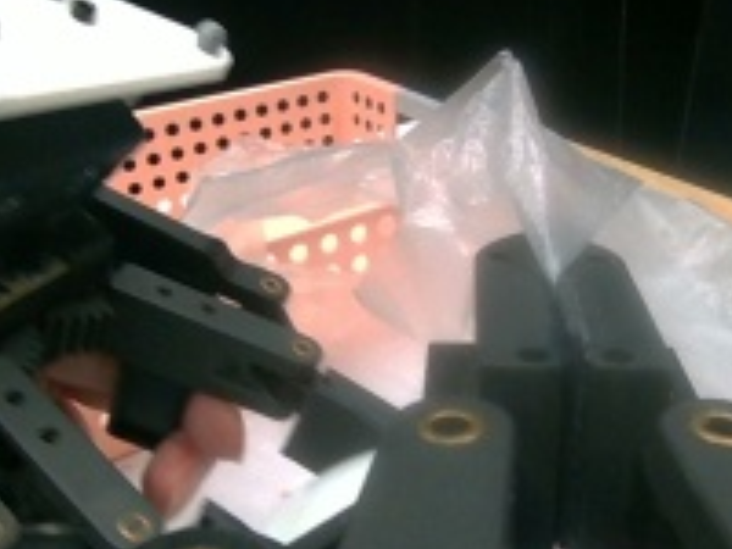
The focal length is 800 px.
- Camera-wise, the surface at <122, 408> or the surface at <67, 126>, which is closer?
- the surface at <67, 126>
- How much farther than the surface at <613, 342> is the surface at <170, 360> from the camera? A rough figure will do. Don't use digits.
- eleven centimetres
- Could you work out the distance between the surface at <613, 342> and the surface at <67, 126>? A rough figure will do. Don't use digits.
- eleven centimetres
- Find the depth of the surface at <312, 1>. A rough figure will do. Don't use digits.
- one hundred fifteen centimetres
- What distance is the surface at <386, 38> from the camera at? A rough figure will do. Don't use digits.
- one hundred twenty-five centimetres
- Checking: how far is the surface at <173, 452> from my camera right now? A rough figure will do. Don't use digits.
- twenty-one centimetres
- How far do you reckon the surface at <170, 360> is from the surface at <386, 38>? A rough figure will do. Don't use digits.
- one hundred thirteen centimetres
- How much distance lies between the surface at <173, 452> and the surface at <312, 1>, point to point? A rough figure will do. Don't use digits.
- one hundred three centimetres
